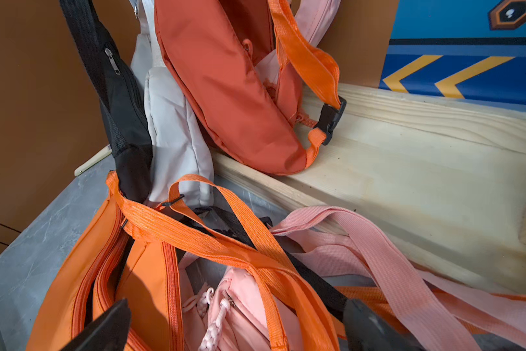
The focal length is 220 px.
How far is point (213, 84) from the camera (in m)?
0.284
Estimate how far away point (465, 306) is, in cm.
18.1
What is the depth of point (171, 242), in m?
0.239
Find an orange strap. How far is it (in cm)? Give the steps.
Location: (316, 67)
Opposite edges: (272, 17), (340, 105)
Span in the image = √((340 − 272)² + (105 − 17)²) = 111 px
Real span ≈ 14.0 cm
Depth = focal length × real span ÷ span in the image = 220 × 14.0 ÷ 111 = 27.7 cm
